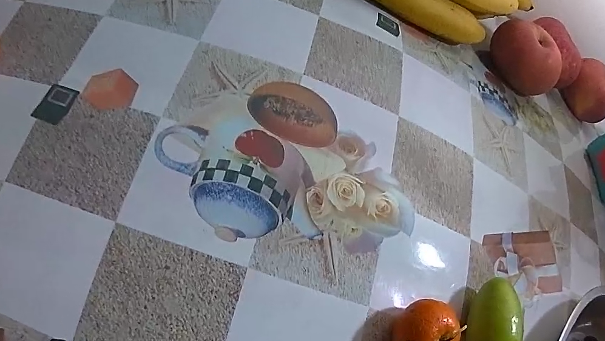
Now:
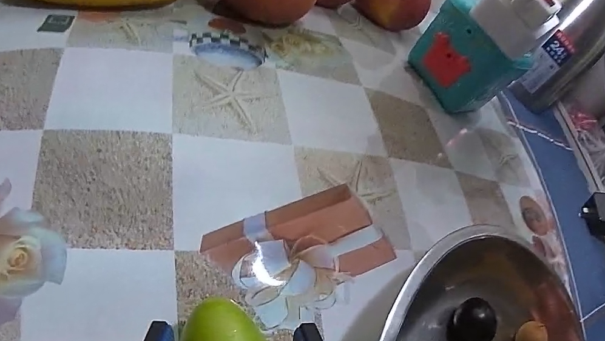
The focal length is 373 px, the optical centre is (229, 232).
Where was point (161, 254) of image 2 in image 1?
[464, 238]
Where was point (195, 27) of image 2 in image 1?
[478, 74]
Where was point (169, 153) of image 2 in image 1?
[471, 170]
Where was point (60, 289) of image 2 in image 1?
[408, 240]
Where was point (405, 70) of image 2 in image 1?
[584, 156]
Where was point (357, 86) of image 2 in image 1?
[560, 161]
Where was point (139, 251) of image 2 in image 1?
[453, 232]
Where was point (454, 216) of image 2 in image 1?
[592, 277]
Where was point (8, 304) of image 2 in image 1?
[372, 238]
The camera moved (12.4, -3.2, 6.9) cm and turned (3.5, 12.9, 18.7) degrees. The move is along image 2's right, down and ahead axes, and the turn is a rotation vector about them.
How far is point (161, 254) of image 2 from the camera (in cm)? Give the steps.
In image 1: (464, 238)
Lens distortion: too large to triangulate
Estimated depth: about 16.0 cm
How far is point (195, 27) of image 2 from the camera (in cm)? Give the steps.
In image 1: (478, 74)
Lens distortion: too large to triangulate
Estimated depth: about 22.3 cm
